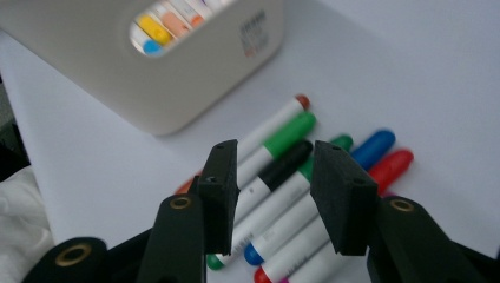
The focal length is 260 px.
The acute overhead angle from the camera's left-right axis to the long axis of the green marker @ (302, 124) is 38 degrees.
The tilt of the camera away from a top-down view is 27 degrees.
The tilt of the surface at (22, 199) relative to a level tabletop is 4 degrees.
